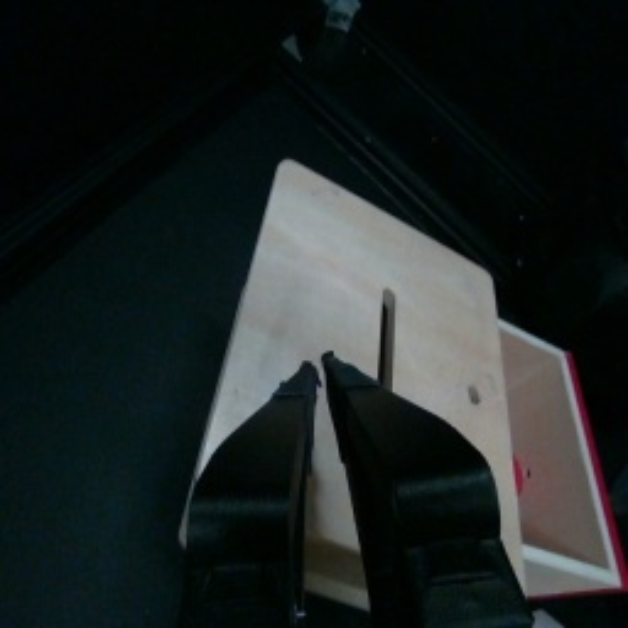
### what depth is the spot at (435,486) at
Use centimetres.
approximately 7.2 centimetres

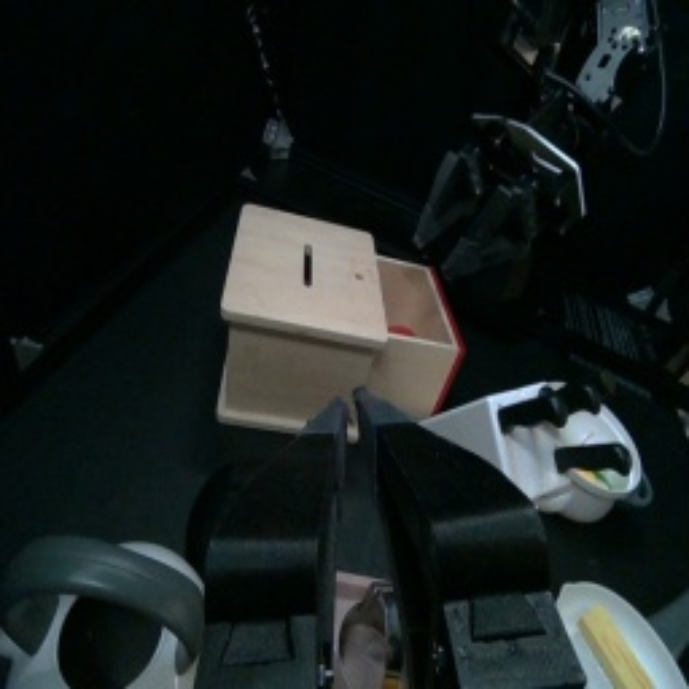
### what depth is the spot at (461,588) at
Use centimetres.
approximately 7.1 centimetres

